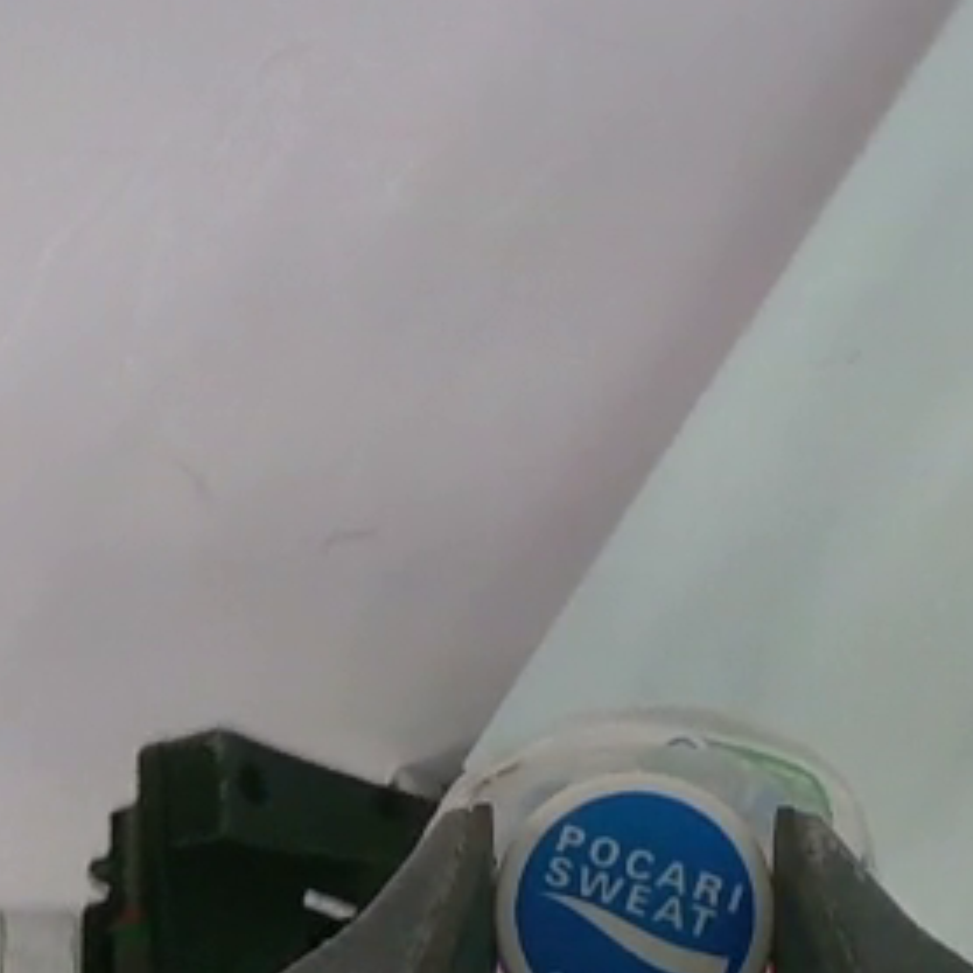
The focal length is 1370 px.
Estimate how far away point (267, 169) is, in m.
0.701
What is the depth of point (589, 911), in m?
0.110
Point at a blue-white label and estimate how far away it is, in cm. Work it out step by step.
Position in the image: (642, 918)
Edges: (512, 911), (761, 911)
Size in the image = 761 - 512 = 249 px
Actual size ≈ 2.1 cm
Depth = focal length * actual size / size in the image = 1370 * 2.1 / 249 = 11.6 cm
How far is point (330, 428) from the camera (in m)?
0.778
